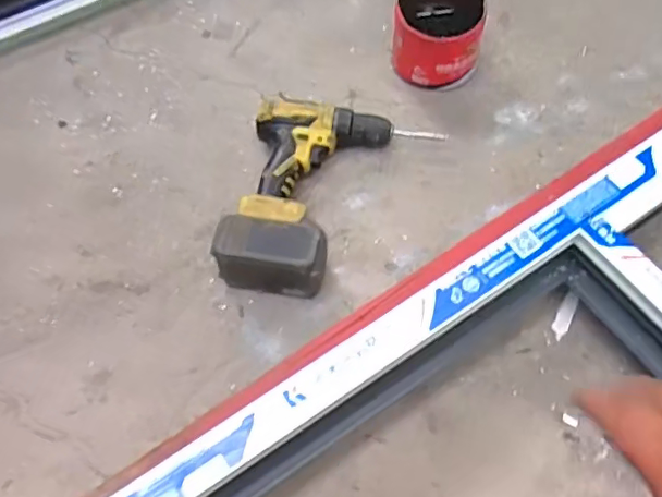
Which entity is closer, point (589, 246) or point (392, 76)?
point (589, 246)

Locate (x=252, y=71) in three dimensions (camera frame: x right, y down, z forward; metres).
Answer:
(-0.099, -0.221, 0.780)

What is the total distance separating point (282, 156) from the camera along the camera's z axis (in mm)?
688

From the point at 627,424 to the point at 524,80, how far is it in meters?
0.593

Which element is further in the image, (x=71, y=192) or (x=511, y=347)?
(x=71, y=192)

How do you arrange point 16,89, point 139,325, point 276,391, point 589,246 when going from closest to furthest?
point 276,391 → point 589,246 → point 139,325 → point 16,89

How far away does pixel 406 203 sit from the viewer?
702 mm

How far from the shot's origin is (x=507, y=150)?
73.0 cm

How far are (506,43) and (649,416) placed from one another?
2.092ft

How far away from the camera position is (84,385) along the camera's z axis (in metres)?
0.622

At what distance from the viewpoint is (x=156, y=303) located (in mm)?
661

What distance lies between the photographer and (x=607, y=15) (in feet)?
2.694

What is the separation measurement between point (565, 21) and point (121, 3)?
597 millimetres

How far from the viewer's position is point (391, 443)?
0.593m

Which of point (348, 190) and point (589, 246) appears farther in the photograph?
point (348, 190)

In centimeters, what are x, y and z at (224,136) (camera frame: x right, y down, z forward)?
(-12.7, -13.3, 74.4)

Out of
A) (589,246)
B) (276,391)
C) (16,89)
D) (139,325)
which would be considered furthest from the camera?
(16,89)

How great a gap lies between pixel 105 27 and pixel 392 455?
64.2 cm

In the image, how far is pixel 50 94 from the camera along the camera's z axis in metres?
0.780

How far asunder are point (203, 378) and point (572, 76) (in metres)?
0.567

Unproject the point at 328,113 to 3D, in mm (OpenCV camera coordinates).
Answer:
(-3, -150, 696)

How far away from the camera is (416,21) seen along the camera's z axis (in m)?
0.786

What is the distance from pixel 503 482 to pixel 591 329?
181mm
